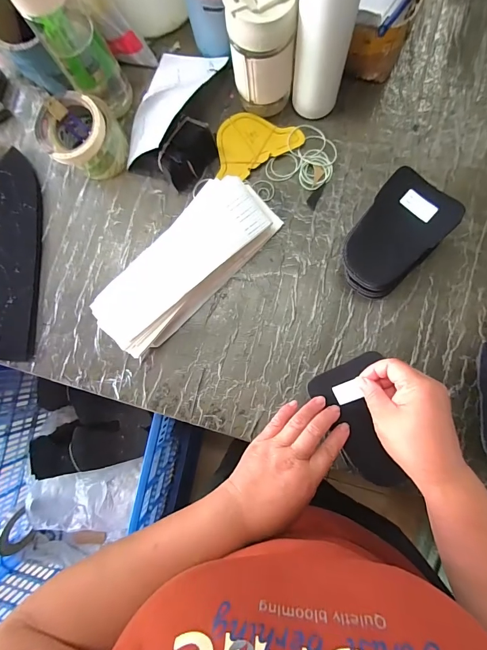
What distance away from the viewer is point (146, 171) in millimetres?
525

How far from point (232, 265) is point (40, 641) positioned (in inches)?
17.05

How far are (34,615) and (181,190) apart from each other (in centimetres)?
50.4

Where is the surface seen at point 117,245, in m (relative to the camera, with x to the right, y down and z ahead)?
(-0.193, -0.122, 0.517)

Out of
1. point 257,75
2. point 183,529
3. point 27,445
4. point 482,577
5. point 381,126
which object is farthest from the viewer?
point 27,445

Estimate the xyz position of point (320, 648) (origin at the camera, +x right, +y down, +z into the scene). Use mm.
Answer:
(44, 186, 194)

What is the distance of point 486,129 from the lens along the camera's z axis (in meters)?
0.476

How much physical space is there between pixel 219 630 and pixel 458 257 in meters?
0.494

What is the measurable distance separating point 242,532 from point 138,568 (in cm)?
9.8

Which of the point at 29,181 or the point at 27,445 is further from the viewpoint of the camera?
the point at 27,445

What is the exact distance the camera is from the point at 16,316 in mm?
511

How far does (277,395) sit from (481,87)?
526 mm

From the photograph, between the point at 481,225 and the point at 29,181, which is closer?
the point at 481,225

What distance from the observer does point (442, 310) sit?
463 millimetres

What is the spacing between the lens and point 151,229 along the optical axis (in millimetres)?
513

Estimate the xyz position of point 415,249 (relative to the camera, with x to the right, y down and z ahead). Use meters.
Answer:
(0.207, -0.090, 0.405)

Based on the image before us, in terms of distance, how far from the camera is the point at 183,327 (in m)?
0.496

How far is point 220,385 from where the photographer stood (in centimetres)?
48.2

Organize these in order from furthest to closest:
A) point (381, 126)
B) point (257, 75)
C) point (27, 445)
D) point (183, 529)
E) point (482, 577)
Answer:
point (27, 445), point (381, 126), point (257, 75), point (183, 529), point (482, 577)

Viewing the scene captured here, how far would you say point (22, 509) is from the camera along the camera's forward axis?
0.887m

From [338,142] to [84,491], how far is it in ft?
3.109

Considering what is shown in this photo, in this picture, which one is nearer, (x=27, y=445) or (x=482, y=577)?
(x=482, y=577)

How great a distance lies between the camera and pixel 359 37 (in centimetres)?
42.1
